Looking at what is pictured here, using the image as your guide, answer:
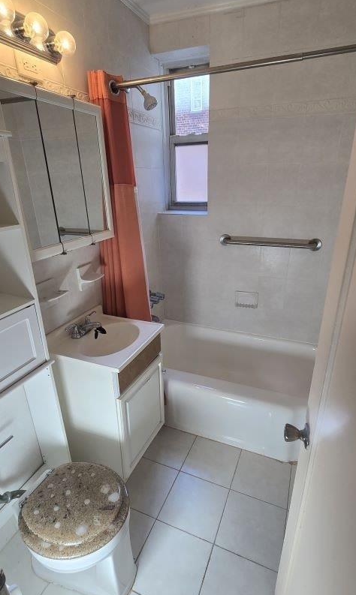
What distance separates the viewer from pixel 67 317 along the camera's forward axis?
165 cm

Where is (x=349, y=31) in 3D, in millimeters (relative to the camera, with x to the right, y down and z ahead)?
(941, -1465, 1662)

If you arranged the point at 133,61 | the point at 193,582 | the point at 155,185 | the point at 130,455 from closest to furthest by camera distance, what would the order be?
the point at 193,582
the point at 130,455
the point at 133,61
the point at 155,185

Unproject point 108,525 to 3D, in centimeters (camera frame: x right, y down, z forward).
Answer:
(-24, 78, 107)

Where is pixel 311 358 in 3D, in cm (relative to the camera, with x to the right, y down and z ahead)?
(98, 44, 228)

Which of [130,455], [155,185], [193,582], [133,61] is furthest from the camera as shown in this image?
[155,185]

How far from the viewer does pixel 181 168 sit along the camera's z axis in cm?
248

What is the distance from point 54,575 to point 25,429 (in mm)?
581

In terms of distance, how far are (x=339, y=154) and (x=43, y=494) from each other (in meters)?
2.30

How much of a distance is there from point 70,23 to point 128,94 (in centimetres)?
49

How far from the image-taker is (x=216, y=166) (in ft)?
6.98

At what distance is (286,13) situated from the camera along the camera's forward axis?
171 centimetres

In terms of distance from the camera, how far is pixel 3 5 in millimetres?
1027

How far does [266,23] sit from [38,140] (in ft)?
5.03

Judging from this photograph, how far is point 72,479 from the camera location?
1.22 metres

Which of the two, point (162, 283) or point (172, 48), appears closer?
point (172, 48)

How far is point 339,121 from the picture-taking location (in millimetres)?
1798

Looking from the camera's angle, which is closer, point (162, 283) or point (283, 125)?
point (283, 125)

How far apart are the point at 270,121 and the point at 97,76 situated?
3.54ft

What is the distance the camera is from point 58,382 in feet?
4.85

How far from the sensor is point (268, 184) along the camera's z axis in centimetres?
205

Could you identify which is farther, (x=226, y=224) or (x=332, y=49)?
(x=226, y=224)

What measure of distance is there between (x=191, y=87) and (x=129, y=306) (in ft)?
5.59
